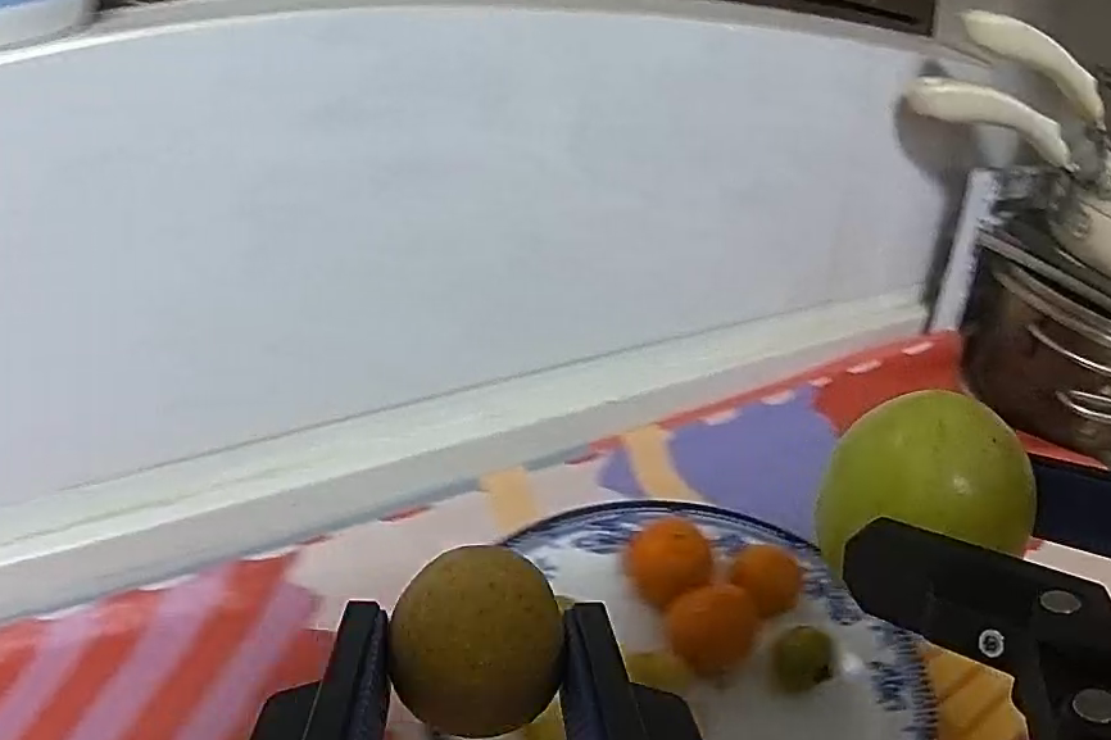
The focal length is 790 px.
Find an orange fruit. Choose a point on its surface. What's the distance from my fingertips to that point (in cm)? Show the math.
Where the fingertips would meet: pixel (472, 630), depth ≈ 13.1 cm
Orange fruit: pixel (663, 558), depth ≈ 33.2 cm
Forward = object depth - fingertip depth = 33.2 - 13.1 = 20.1 cm
Right of the fingertips ≈ 8.3 cm
Down from the fingertips ≈ 2.3 cm
Distance = √(forward² + right² + down²) = √(20.1² + 8.3² + 2.3²) = 21.9 cm
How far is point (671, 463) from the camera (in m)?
0.427
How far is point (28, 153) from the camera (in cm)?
23.6
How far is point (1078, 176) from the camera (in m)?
0.414
